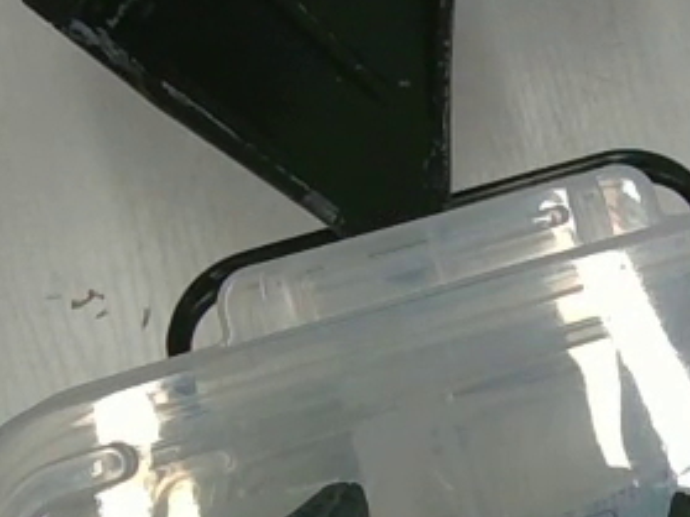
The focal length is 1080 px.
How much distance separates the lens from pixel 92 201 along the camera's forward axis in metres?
0.301

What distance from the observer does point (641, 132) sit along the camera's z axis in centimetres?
28.5

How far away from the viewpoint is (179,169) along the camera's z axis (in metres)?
0.300

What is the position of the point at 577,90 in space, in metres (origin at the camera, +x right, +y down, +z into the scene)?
(0.063, -0.045, 0.289)

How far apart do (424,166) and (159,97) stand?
0.162ft

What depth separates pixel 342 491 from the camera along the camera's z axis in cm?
14.3

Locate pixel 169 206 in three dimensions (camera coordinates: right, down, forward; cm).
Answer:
(-4.5, -1.3, 29.8)

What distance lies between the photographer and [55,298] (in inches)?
11.75

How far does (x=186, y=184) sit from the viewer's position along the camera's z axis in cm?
29.9

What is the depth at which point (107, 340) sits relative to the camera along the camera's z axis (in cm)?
29.5

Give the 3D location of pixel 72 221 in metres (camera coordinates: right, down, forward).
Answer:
(-0.069, -0.009, 0.301)

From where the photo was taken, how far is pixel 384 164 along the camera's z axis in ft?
0.634

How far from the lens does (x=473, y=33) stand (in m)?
0.296
